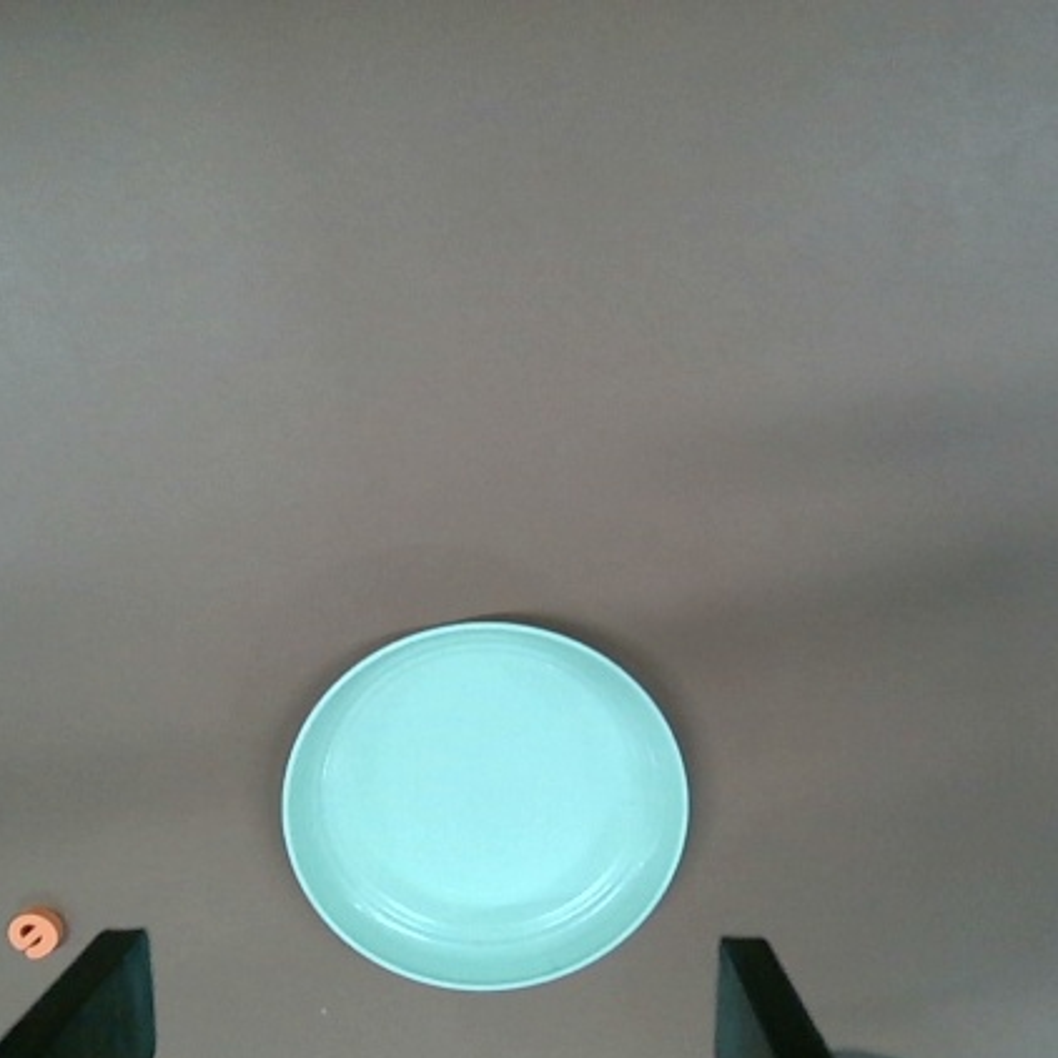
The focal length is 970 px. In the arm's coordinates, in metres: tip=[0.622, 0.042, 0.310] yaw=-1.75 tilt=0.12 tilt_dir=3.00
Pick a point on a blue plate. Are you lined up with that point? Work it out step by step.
Blue plate: at (487, 808)
Spot straight below the gripper: (474, 574)
Gap right in the image ≈ 0.004 m
Gap up in the image ≈ -0.123 m
Image right, in the arm's axes = (cos(yaw), sin(yaw)) = (cos(-1.75), sin(-1.75)) = (-0.178, -0.984)
Image up, in the arm's axes = (-sin(yaw), cos(yaw)) = (0.984, -0.178)
Move = gap right * image right + gap up * image up = 0.004 * (-0.178, -0.984) + (-0.123) * (0.984, -0.178) = (-0.122, 0.018) m
Goal = tip + move = (0.622, 0.042) + (-0.122, 0.018) = (0.500, 0.060) m
Distance to move = sqrt((-0.122)^2 + 0.018^2) = 0.123 m
Lined up (within 0.02 m)? 0.123 >= 0.02, so no
